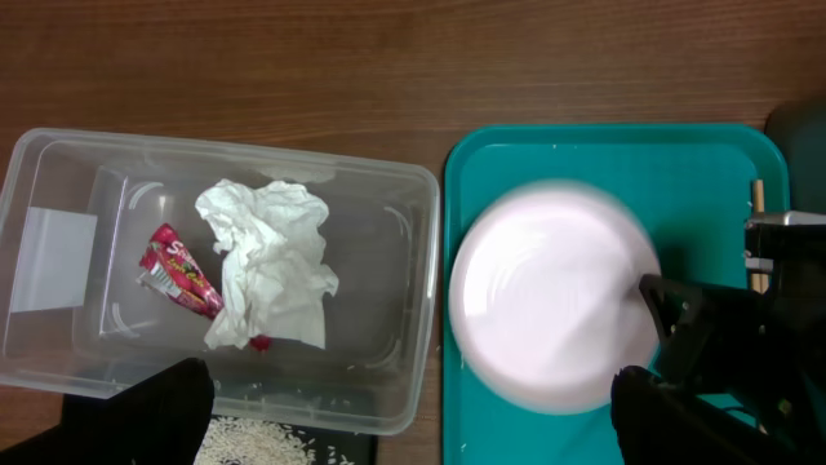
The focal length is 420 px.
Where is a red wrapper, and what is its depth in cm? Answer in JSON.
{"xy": [173, 277], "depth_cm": 35.2}
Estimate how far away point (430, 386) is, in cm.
37.5
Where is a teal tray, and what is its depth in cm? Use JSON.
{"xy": [678, 169], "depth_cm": 38.6}
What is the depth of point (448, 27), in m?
0.412
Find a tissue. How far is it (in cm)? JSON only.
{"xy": [265, 220], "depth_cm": 35.0}
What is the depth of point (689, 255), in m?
0.378
